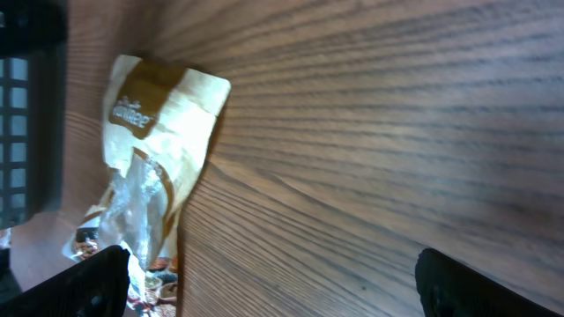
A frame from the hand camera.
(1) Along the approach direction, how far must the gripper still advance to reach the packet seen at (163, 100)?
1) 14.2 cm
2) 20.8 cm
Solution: 1) 14.2 cm
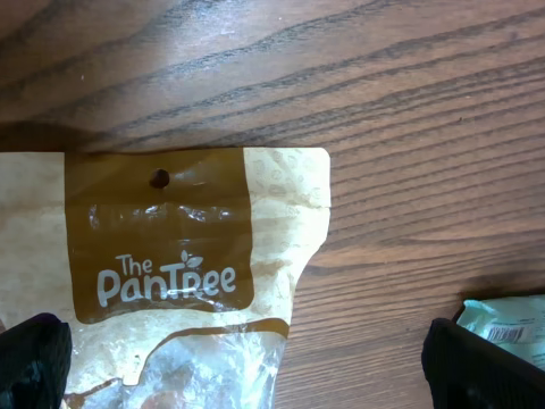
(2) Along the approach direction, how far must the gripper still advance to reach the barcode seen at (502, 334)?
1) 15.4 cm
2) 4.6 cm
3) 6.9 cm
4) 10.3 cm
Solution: 4) 10.3 cm
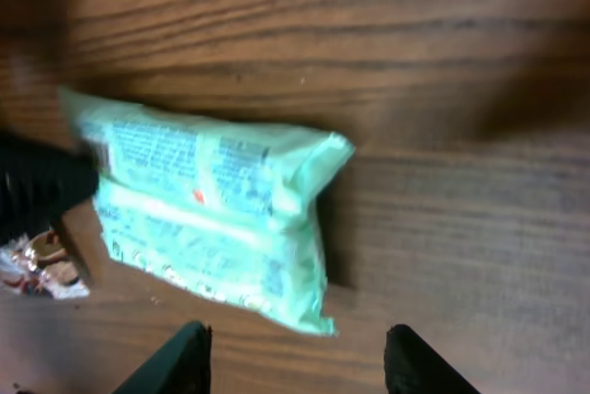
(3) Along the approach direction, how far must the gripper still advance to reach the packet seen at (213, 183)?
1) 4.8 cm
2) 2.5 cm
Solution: 1) 4.8 cm
